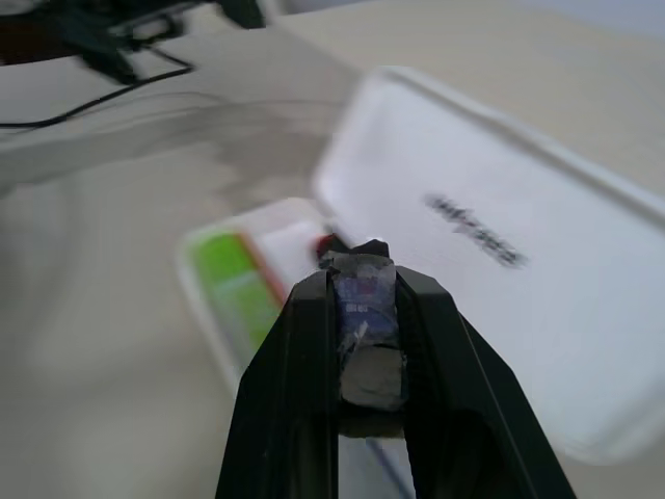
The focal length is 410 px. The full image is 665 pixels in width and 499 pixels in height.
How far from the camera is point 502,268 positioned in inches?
6.69

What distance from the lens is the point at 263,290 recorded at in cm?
21.4

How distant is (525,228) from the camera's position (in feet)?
0.538

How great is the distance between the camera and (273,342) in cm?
6.8

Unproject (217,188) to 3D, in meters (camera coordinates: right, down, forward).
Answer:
(-0.080, -0.044, 0.298)

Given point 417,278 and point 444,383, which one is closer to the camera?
point 444,383

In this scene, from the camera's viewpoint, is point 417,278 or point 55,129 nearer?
point 417,278

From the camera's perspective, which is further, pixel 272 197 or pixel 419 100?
pixel 272 197

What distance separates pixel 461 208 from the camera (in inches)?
7.33

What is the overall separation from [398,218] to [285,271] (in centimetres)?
6.8

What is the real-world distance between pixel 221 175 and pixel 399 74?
151 mm

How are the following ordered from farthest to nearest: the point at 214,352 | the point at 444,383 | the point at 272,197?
1. the point at 272,197
2. the point at 214,352
3. the point at 444,383

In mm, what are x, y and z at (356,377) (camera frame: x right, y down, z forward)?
(5, 23, 72)

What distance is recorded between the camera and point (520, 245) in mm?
165

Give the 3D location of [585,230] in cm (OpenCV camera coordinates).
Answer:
(9.4, -0.7, 14.8)

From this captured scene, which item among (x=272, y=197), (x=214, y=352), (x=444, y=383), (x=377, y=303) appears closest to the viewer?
(x=444, y=383)

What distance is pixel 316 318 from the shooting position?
0.229ft

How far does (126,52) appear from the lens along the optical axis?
0.236m

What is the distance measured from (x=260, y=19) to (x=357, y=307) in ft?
0.714

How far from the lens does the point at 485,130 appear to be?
182mm

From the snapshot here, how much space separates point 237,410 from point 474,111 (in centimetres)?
17.7

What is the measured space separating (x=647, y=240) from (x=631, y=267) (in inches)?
0.40
